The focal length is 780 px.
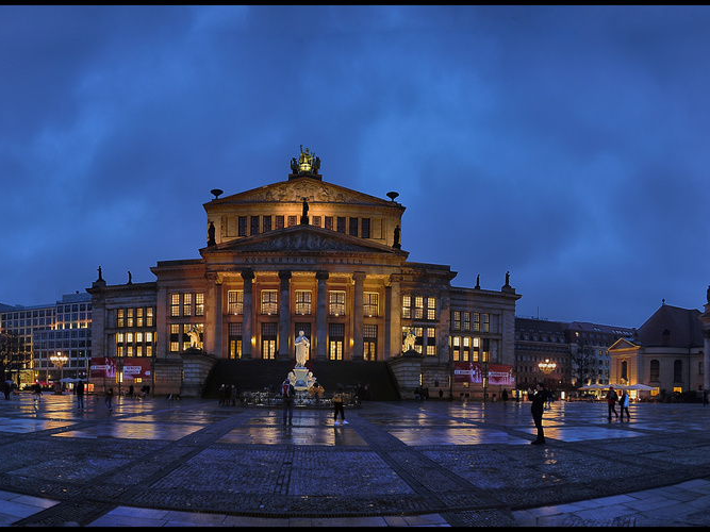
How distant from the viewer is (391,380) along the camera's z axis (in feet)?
202

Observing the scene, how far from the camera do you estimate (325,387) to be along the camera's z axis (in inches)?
2170

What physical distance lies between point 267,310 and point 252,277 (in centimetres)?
591

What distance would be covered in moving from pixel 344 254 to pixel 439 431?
42201mm

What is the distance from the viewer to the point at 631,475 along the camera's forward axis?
1620cm

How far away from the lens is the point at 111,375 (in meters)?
54.6

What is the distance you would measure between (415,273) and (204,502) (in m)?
64.8

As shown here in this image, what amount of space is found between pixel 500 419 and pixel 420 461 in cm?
1785

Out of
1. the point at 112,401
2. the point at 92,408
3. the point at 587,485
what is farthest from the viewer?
the point at 112,401

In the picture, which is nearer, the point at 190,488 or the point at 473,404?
the point at 190,488

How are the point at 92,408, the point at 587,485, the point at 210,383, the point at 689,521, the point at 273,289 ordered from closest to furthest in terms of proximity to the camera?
the point at 689,521 < the point at 587,485 < the point at 92,408 < the point at 210,383 < the point at 273,289

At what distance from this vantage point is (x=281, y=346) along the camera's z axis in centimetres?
6615

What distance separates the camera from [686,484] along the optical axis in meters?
15.1

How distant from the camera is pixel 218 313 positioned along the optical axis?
229 feet

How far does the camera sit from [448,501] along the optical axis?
42.4ft

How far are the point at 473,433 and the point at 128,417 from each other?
14625 millimetres

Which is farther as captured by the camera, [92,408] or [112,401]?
[112,401]

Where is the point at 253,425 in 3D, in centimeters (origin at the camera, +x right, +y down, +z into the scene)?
(-375, 584, 2835)

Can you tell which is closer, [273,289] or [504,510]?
[504,510]

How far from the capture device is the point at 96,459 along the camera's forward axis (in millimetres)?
17133

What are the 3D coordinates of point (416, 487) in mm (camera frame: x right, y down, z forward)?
(1084, 3995, 14118)

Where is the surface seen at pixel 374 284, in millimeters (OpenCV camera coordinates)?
(1648, 1729, 72504)

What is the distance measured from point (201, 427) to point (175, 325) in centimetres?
4990
